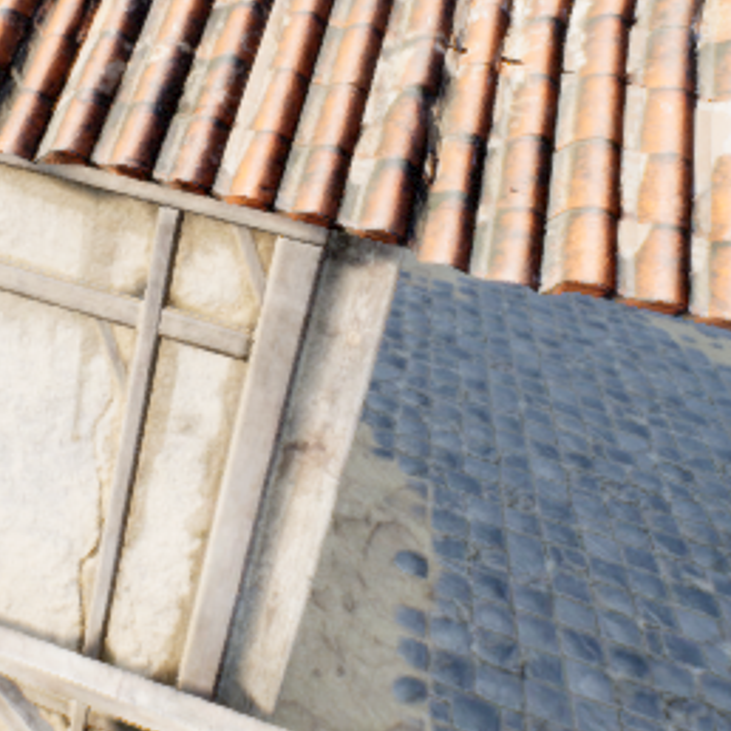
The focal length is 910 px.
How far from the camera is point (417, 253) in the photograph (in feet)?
8.64

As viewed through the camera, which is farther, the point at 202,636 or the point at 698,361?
the point at 698,361

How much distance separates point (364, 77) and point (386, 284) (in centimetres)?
63

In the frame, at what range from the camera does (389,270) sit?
9.29 ft

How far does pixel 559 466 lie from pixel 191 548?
15.6ft

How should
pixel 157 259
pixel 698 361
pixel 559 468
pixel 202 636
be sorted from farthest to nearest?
pixel 698 361
pixel 559 468
pixel 202 636
pixel 157 259

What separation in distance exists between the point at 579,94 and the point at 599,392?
634 centimetres

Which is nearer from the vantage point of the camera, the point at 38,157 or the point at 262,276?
the point at 38,157

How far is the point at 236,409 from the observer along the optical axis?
10.1ft

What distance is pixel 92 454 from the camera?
3204mm

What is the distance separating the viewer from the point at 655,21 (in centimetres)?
289

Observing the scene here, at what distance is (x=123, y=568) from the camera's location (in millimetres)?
3425

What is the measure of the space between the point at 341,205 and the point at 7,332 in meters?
1.28

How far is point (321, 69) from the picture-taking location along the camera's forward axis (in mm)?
2727

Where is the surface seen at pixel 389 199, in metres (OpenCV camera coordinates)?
(0.06, -0.47, 2.57)

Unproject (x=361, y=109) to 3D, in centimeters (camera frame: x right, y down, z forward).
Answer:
(-1, -77, 269)

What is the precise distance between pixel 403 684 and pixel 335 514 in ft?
4.18

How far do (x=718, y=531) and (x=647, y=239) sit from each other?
532cm

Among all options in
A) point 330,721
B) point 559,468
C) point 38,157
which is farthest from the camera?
point 559,468

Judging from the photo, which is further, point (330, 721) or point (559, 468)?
point (559, 468)

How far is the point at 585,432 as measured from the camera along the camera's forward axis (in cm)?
824

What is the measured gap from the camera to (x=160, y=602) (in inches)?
137

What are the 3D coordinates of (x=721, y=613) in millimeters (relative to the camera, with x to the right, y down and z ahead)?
(2084, 1436, 6716)
